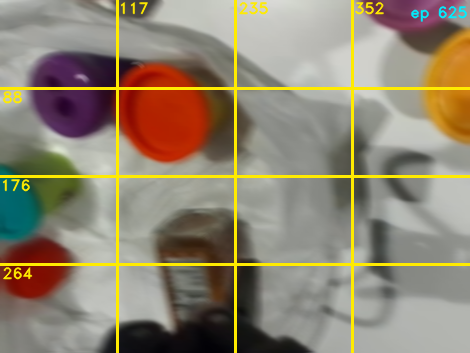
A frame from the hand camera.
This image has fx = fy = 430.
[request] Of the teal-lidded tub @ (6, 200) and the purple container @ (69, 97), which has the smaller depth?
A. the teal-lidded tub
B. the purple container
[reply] B
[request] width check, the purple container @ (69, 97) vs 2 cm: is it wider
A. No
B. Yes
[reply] B
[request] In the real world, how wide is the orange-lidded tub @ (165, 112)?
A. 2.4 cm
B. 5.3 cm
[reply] B
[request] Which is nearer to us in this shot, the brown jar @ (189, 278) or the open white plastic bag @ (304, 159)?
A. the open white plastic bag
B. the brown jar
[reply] A
